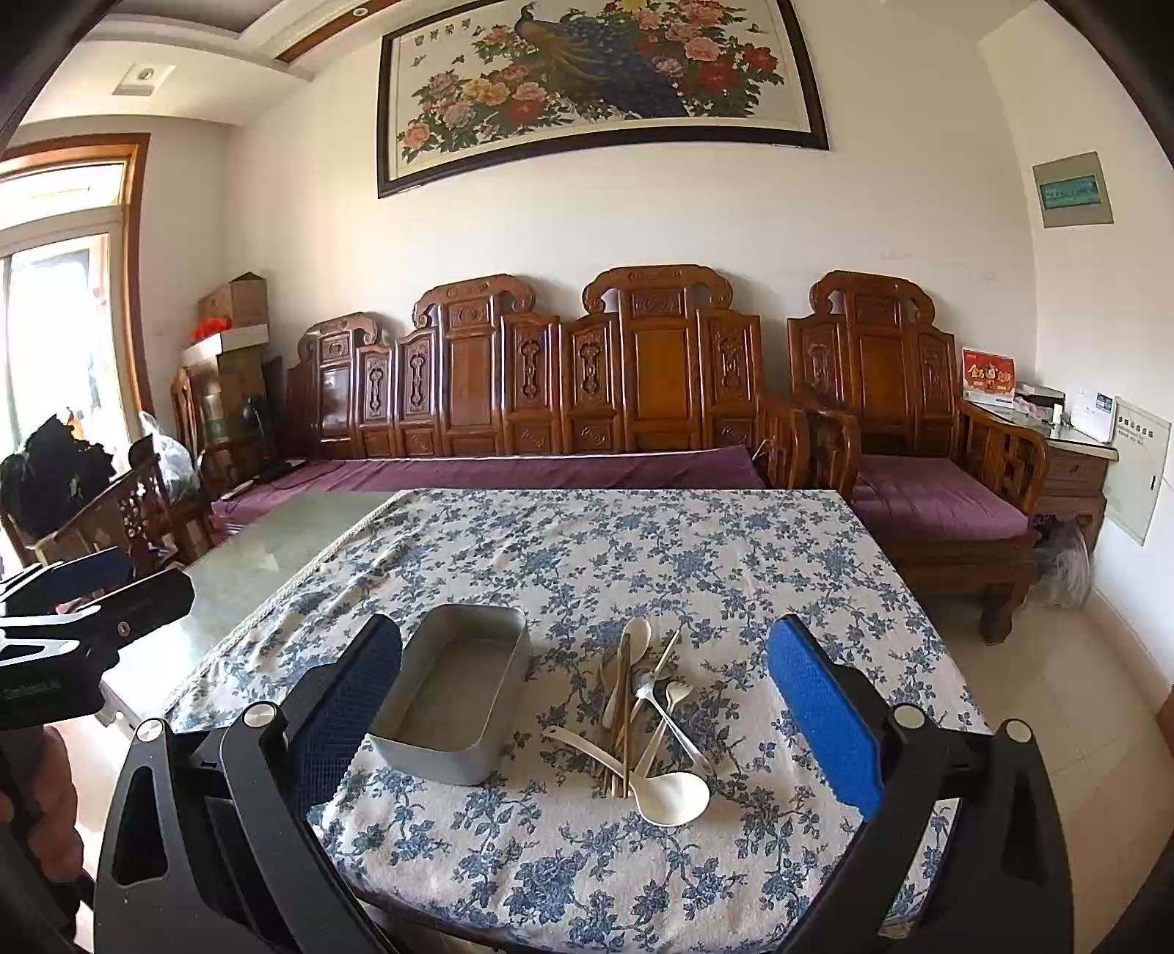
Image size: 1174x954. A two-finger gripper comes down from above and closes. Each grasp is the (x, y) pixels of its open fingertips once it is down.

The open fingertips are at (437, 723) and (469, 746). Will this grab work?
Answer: No

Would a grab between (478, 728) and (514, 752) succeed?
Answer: Yes

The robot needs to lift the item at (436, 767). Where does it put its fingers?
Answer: [[476, 716], [519, 755]]

